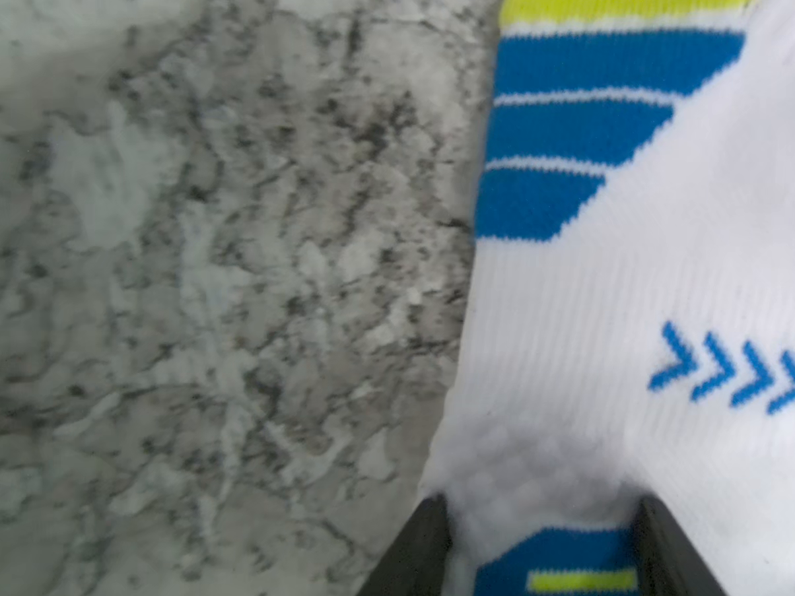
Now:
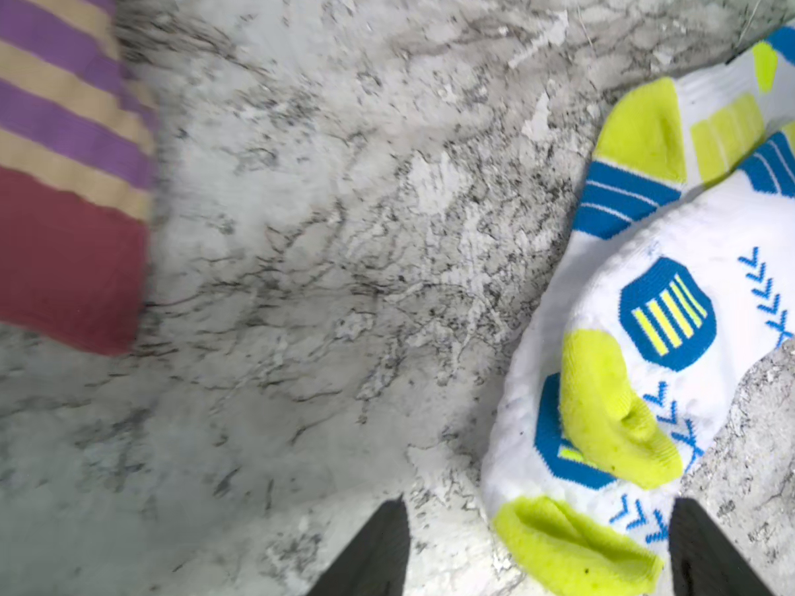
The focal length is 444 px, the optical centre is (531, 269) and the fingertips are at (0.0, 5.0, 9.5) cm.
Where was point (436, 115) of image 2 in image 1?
[80, 19]
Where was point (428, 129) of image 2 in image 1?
[71, 58]
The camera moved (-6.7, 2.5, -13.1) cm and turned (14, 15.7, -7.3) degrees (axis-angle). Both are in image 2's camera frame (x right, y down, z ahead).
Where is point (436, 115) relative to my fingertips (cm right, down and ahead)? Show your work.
Match in image 1: (80, 19)
Lens distortion: small
Without the rotation = (80, 19) rotated by (-14, -15.7, 7.3) degrees = (-118, 9)
Disparity in x = -118 - 436 = -554 px
Pixels from centre = -118 - 531 = -649 px
Depth = (focal length * move right - pixels from centre * move ahead) / disparity = (444 * (-6.7) - (-649) * (-13.1)) / (-554) = (-2974.8 - 8501.9) / (-554) = -11476.7 / (-554) = 20.7 cm
Right of the camera ~ -4.5 cm
Down from the camera ~ -6.8 cm
From the fingertips = (right, down, depth) - fingertips = (-4.5, -6.8, 20.7) - (0.0, 5.0, 9.5) = (-4.5, -11.8, 11.2) cm
Would closing now pinch that exact spot? no
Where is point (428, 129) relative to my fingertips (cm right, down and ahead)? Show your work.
Match in image 1: (71, 58)
Lens distortion: small
Without the rotation = (71, 58) rotated by (-14, -15.7, 7.3) degrees = (-156, 46)
Disparity in x = -156 - 428 = -584 px
Pixels from centre = -156 - 531 = -687 px
Depth = (focal length * move right - pixels from centre * move ahead) / disparity = (444 * (-6.7) - (-687) * (-13.1)) / (-584) = (-2974.8 - 8999.7) / (-584) = -11974.5 / (-584) = 20.5 cm
Right of the camera ~ -4.8 cm
Down from the camera ~ -6.1 cm
From the fingertips = (right, down, depth) - fingertips = (-4.8, -6.1, 20.5) - (0.0, 5.0, 9.5) = (-4.8, -11.1, 11.0) cm
Would closing now pinch that exact spot? no
